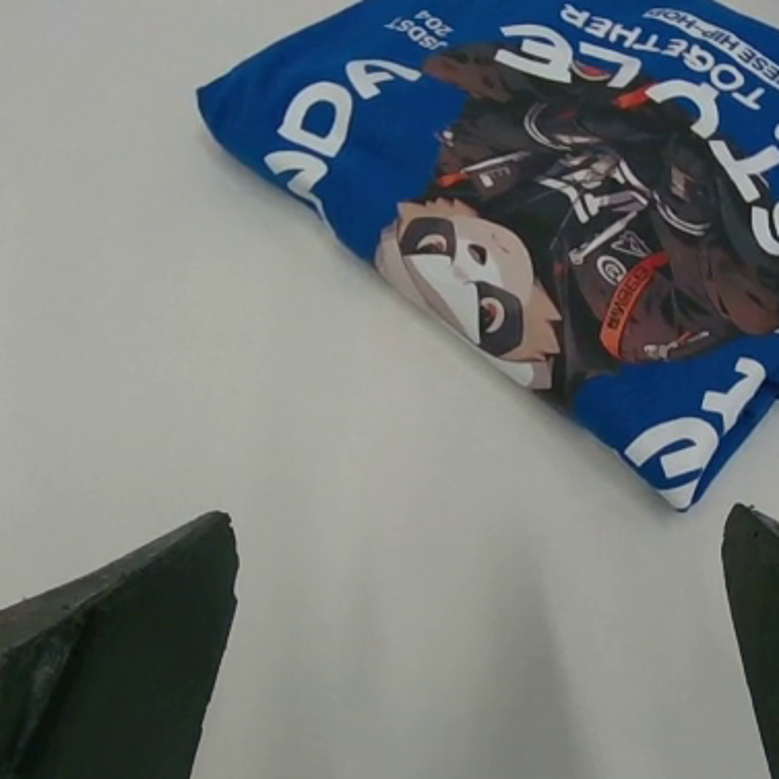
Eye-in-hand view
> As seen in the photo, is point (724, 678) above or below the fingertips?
Point (724, 678) appears below the fingertips in the photo.
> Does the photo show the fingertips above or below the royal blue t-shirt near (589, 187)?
The fingertips appear below the royal blue t-shirt near (589, 187) in the photo.
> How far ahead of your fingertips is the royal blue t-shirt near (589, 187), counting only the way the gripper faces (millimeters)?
171 mm more.
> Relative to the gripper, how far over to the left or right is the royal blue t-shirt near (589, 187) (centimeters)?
Roughly 3.5 cm right.
